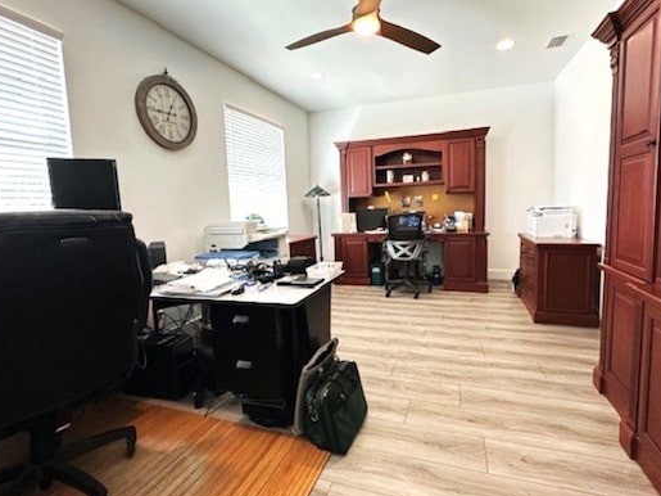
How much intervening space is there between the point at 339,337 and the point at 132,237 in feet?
6.78

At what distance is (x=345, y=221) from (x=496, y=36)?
2.95 metres

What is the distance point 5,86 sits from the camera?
2.01 metres

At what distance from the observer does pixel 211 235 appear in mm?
3305

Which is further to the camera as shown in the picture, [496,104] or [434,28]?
[496,104]

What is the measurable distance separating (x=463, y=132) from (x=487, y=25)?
164 centimetres

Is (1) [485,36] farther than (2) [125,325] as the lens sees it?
Yes

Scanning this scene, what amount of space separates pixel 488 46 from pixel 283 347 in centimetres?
353

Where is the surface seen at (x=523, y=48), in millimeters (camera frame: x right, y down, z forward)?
(2053, -2121, 3175)

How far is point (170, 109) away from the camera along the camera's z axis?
9.83 ft

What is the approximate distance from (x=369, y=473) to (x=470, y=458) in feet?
1.63

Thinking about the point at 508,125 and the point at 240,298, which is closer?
the point at 240,298

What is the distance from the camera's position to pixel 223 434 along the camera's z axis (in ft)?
6.06

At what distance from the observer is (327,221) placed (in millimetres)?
5689

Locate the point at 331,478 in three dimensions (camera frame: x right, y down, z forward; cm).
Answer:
(2, 104, 149)

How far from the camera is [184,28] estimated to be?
2.90 m

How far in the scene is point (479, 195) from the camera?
4.30 meters

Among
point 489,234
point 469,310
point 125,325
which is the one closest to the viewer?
point 125,325

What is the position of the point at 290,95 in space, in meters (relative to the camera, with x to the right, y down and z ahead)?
(-0.56, -2.25, 4.68)

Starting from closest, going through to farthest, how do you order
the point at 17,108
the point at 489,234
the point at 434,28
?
the point at 17,108 < the point at 434,28 < the point at 489,234

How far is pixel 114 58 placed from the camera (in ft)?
8.29

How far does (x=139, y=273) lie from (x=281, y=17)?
2.44 meters

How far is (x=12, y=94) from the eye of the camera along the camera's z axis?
2042 millimetres
